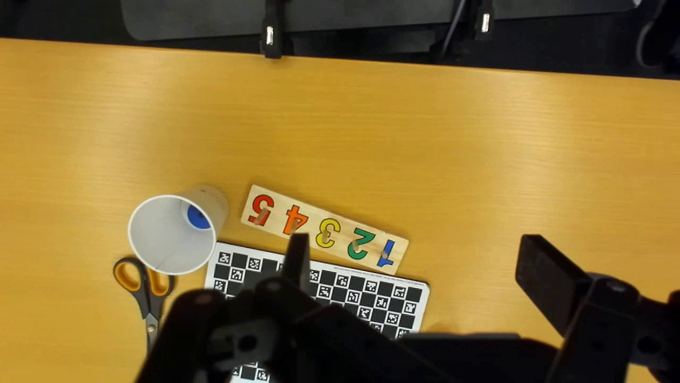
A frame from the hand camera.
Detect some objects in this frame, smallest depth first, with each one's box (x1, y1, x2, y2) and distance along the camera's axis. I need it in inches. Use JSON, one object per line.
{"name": "white cup", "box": [128, 185, 228, 275], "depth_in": 18.1}
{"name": "blue round object", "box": [187, 205, 210, 229], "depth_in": 19.4}
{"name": "wooden number puzzle", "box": [241, 185, 409, 275], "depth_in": 19.5}
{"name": "scissors", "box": [113, 256, 174, 354], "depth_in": 20.8}
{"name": "black and white checkerboard", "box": [205, 243, 429, 383], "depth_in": 20.9}

